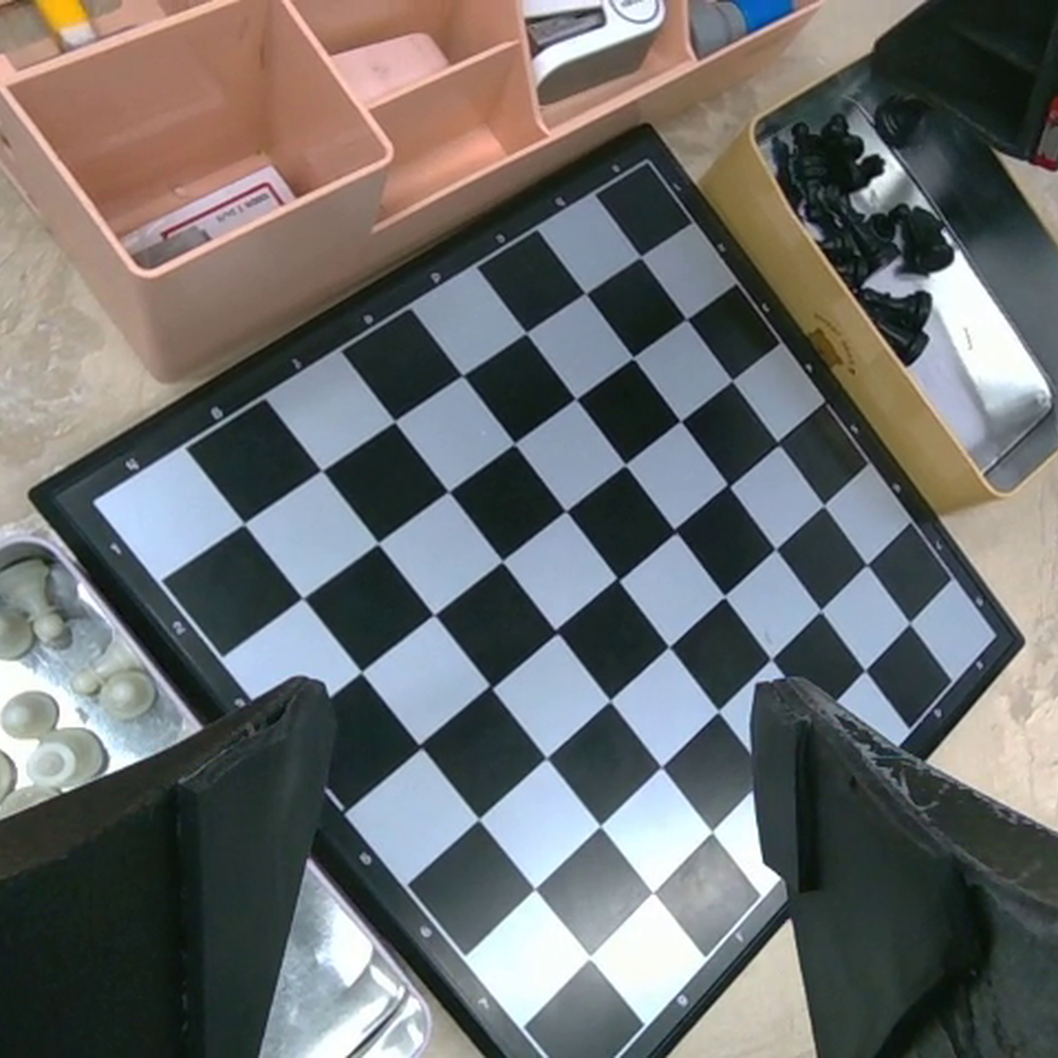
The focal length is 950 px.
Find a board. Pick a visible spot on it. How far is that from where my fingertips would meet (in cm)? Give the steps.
Where the fingertips would meet: pixel (552, 698), depth: about 14.8 cm
Board: pixel (527, 508), depth: about 35.1 cm
Forward = object depth - fingertip depth = 35.1 - 14.8 = 20.3 cm
Right of the fingertips: about -2.0 cm
Down from the fingertips: about -3.6 cm
Straight-line distance = sqrt(forward^2 + right^2 + down^2) = sqrt(20.3^2 + (-2.0)^2 + (-3.6)^2) = 20.7 cm
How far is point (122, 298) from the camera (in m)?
0.281
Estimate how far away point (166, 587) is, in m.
0.302
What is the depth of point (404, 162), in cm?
35.8
